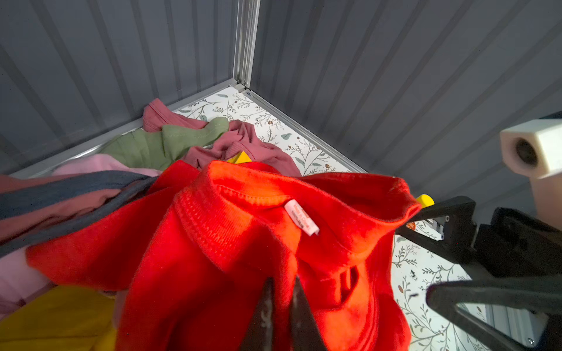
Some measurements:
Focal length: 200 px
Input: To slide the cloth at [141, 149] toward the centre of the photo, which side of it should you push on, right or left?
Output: Left
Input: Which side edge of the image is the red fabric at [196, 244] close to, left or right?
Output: Left
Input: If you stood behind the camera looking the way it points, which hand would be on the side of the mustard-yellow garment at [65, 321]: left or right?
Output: Left
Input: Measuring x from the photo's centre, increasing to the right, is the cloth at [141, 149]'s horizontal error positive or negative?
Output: Negative
